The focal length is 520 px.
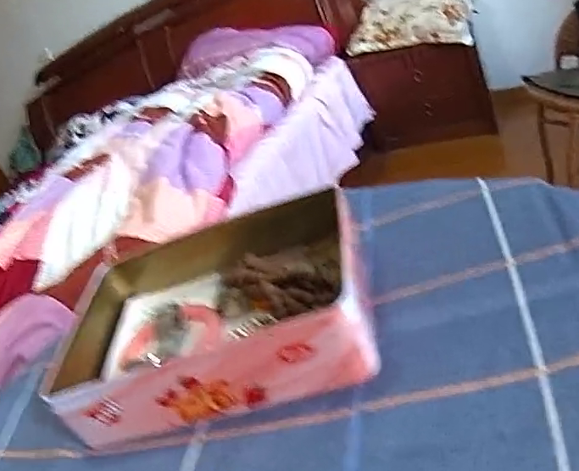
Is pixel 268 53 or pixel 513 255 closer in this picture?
pixel 513 255

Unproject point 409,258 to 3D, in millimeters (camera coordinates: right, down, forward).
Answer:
(78, 13, 335)

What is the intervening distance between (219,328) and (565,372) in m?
0.218

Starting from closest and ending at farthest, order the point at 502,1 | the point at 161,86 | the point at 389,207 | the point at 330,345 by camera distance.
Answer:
the point at 330,345
the point at 389,207
the point at 502,1
the point at 161,86

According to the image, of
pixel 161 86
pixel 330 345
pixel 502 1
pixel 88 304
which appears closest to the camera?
pixel 330 345

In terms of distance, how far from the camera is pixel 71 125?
7.902 ft

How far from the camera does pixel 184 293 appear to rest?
0.403m

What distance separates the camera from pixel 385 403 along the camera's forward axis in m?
0.237

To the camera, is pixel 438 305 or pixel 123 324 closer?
pixel 438 305

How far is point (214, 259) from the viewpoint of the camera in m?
0.402

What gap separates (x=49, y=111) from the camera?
2.850 m

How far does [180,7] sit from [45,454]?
2.497 m

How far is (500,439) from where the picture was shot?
0.192 meters

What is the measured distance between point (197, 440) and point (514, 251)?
0.711 ft

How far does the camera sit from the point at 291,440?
0.240 m

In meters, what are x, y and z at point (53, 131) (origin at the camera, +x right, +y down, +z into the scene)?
(-1.389, -0.693, 2.874)

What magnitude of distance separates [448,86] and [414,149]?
0.321 meters

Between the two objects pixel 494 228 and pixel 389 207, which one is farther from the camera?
pixel 389 207

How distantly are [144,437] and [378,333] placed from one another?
0.152 m

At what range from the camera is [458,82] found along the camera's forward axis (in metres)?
1.990

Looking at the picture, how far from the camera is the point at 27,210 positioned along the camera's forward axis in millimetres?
1138

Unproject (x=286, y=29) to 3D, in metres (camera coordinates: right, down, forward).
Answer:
(-0.017, -0.876, 2.068)

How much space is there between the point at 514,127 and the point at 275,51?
102.8 centimetres
